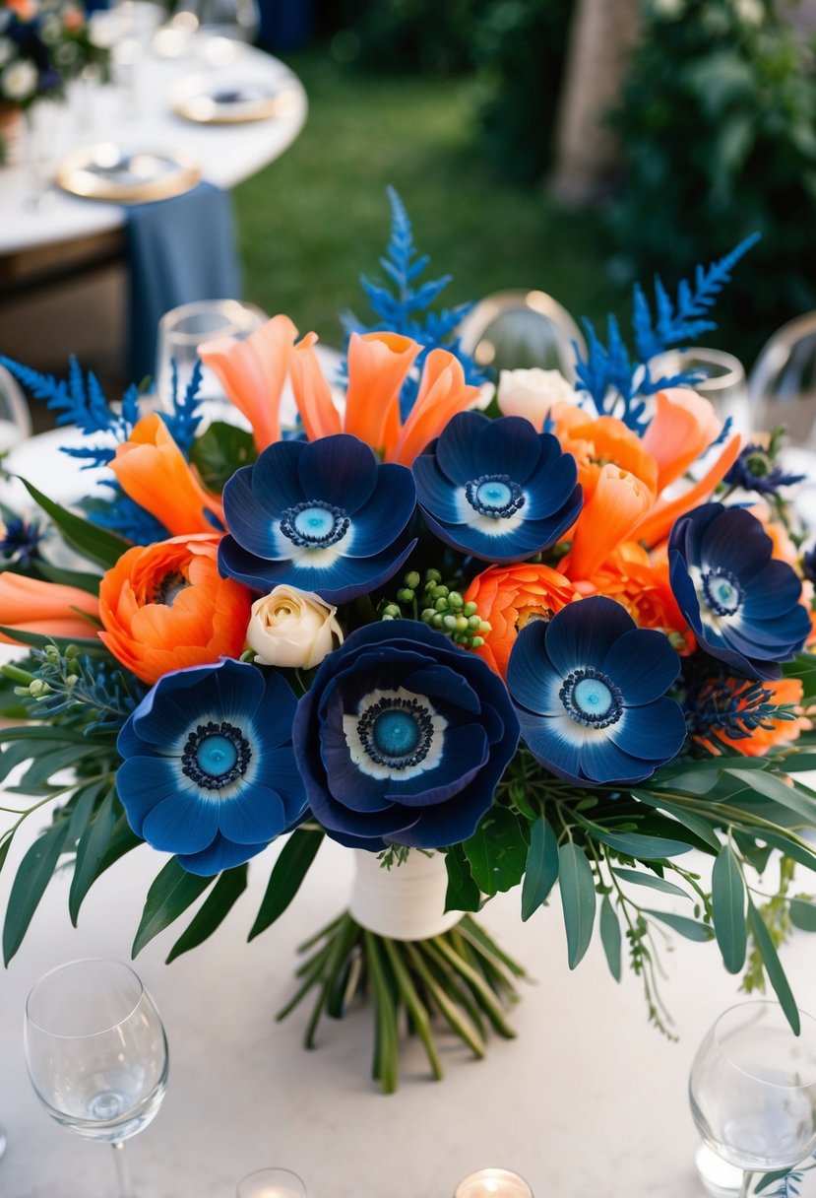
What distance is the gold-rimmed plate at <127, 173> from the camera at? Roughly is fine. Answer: Estimated at 380 centimeters.
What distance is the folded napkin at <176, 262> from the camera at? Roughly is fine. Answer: Estimated at 391 centimeters.
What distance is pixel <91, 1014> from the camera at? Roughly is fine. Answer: Estimated at 195 centimeters.
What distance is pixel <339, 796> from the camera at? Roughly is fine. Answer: Estimated at 178 centimeters.
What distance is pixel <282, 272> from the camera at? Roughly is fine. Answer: Estimated at 575 centimeters.
